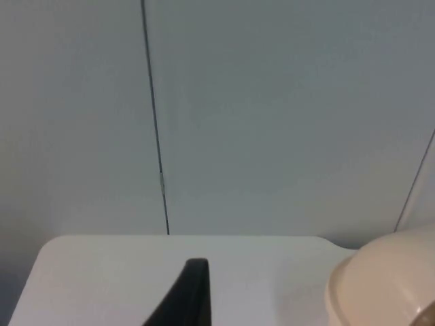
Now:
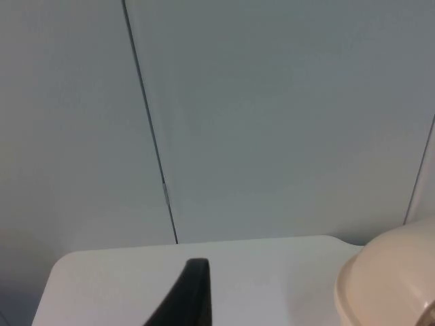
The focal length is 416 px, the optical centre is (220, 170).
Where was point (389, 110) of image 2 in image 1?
[392, 116]
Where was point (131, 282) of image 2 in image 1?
[120, 270]
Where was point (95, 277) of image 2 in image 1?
[84, 262]
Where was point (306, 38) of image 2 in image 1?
[317, 38]
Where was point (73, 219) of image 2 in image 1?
[65, 202]
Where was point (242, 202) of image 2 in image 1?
[238, 198]
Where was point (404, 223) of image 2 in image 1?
[395, 230]
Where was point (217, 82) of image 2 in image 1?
[223, 75]
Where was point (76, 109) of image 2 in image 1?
[78, 91]
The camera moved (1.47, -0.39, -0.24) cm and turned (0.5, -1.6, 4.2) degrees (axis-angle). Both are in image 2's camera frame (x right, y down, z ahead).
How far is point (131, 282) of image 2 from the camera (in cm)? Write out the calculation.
Same point in image 1: (120, 270)
Lens distortion: small
With the camera's turn undone = (120, 270) rotated by (-0.5, 1.6, -4.2) degrees = (140, 280)
Parallax in x = 140 - 131 = 9 px, too small to triangulate
Depth by eye ≈ 68.6 cm
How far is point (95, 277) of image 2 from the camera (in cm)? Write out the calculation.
Same point in image 1: (84, 262)
Lens distortion: small
With the camera's turn undone = (84, 262) rotated by (-0.5, 1.6, -4.2) degrees = (104, 274)
Parallax in x = 104 - 95 = 9 px, too small to triangulate
Depth by eye ≈ 70.1 cm
